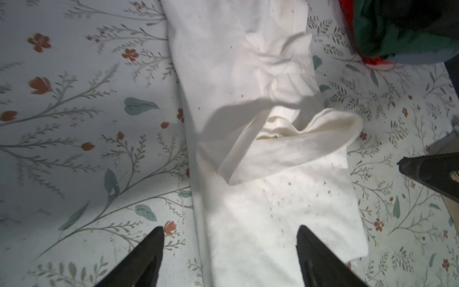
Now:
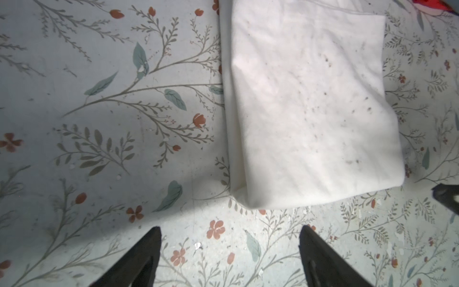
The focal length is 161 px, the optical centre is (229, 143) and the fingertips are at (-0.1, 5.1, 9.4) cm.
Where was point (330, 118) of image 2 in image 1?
[294, 207]
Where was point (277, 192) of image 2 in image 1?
out of view
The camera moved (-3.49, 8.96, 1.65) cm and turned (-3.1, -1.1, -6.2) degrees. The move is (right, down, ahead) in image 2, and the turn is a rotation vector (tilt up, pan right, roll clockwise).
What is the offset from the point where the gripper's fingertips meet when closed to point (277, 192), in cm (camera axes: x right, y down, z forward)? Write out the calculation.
In image 1: out of view, so can't triangulate
Estimated depth ≈ 12.8 cm
Right of the camera ≈ 3.8 cm
Down from the camera ≈ 3.6 cm
Offset = (right, down, depth) - fingertips = (3.8, 3.6, 12.8) - (-0.1, 5.1, 9.4) = (3.9, -1.5, 3.4) cm
If I closed now, would that point be between the fingertips? no
